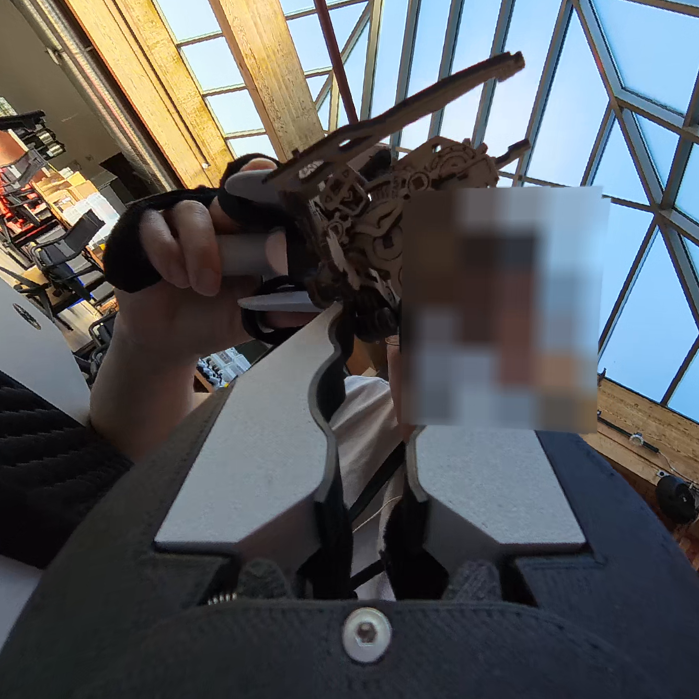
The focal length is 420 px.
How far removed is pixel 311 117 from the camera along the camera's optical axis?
180.48 inches

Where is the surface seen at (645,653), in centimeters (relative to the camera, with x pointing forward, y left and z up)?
(5.0, -3.7, -3.7)

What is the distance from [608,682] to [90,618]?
64mm

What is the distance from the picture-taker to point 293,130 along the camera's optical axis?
4.52 metres

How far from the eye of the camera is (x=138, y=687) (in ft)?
0.16

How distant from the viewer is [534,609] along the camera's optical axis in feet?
0.18

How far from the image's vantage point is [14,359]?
34.8 centimetres

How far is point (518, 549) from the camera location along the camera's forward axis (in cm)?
6.2

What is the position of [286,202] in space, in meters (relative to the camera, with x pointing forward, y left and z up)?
(0.133, 0.019, 0.047)

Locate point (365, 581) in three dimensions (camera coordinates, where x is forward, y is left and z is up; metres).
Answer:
(0.336, -0.016, -0.182)

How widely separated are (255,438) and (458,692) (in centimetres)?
5.2

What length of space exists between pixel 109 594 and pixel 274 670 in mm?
28

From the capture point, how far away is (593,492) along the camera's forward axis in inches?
2.70

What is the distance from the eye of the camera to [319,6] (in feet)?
11.77

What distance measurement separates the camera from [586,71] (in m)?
4.20
